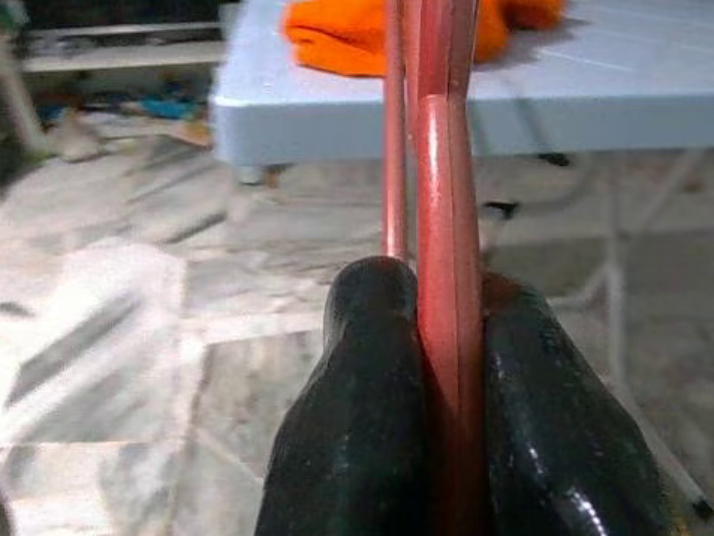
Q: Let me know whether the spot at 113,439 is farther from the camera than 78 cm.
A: Yes
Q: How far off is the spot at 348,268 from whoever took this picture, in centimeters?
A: 9.2 cm
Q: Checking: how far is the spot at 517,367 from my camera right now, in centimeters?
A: 6.5 cm
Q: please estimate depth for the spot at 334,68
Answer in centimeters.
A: 42.1 cm
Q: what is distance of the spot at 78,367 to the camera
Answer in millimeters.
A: 1257 mm
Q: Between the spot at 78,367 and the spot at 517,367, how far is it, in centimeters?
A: 133.3 cm
